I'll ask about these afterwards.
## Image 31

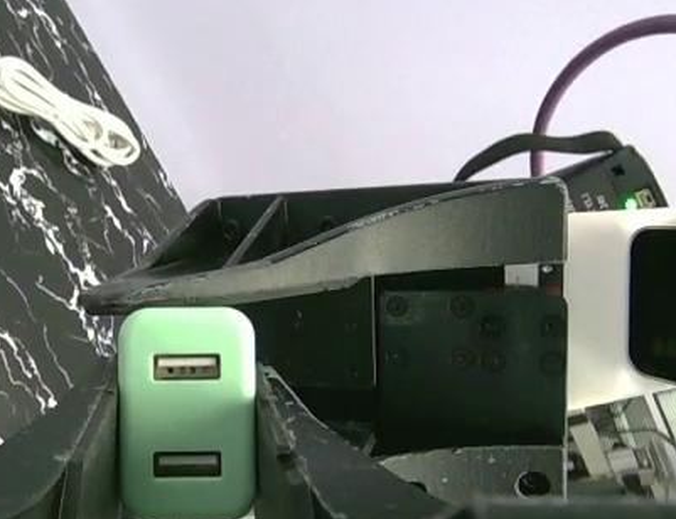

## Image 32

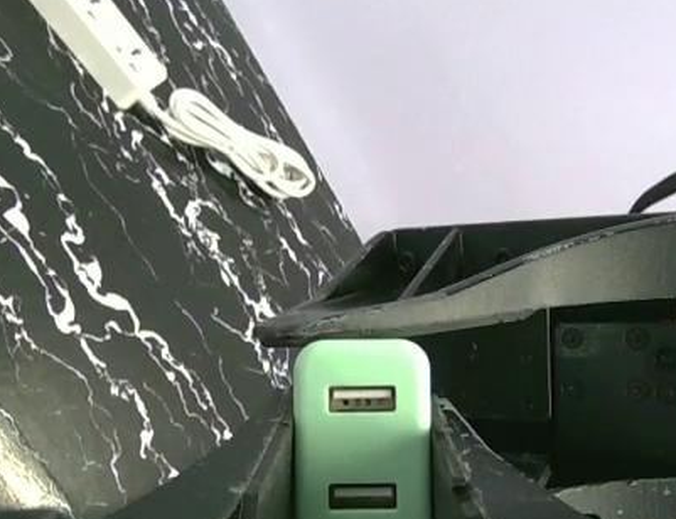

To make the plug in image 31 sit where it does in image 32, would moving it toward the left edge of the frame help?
no
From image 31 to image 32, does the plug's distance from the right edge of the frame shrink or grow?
shrink
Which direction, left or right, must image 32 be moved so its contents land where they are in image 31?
left
